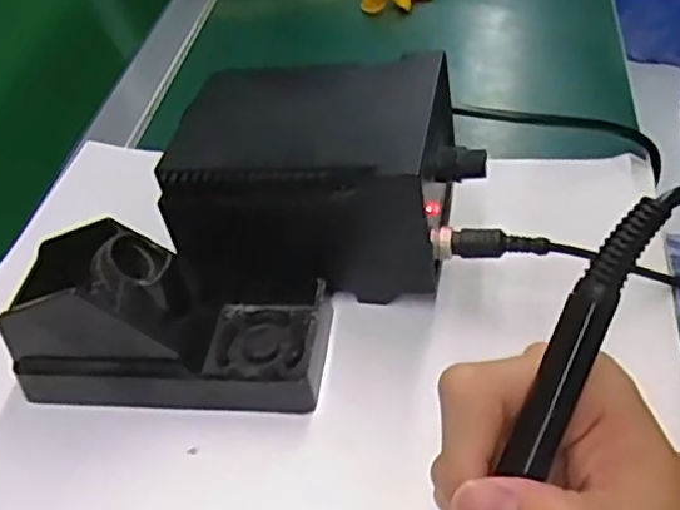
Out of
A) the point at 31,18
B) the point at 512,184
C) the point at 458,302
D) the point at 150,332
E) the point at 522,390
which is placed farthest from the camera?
the point at 31,18

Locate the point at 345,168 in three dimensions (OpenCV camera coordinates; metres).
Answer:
(0.002, -0.042, 0.363)

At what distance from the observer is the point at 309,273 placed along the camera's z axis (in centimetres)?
40.1

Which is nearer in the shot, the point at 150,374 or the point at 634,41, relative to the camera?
the point at 150,374

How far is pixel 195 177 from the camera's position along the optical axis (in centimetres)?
37.7

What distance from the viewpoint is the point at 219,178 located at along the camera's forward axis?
375mm

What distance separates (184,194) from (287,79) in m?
0.10

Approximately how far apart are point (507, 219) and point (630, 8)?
0.74 metres

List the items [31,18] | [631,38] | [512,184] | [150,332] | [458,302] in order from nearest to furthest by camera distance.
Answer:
1. [150,332]
2. [458,302]
3. [512,184]
4. [631,38]
5. [31,18]

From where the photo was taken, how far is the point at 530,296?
1.333 ft

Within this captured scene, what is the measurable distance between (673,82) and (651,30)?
88 millimetres

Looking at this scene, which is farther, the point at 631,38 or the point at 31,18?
the point at 31,18

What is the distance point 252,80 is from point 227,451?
0.21 meters

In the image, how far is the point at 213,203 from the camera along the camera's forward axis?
0.39 metres

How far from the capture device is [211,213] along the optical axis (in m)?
0.39

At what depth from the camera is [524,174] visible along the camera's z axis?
0.46 m

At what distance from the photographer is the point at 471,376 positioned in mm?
222

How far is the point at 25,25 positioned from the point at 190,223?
3.582 feet

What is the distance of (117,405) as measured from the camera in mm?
376

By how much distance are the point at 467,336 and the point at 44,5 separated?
117.6cm

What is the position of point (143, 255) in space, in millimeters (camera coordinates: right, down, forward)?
(-95, 0, 362)

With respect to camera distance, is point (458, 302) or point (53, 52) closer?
point (458, 302)

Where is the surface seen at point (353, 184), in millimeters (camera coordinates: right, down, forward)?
(7, -34, 363)
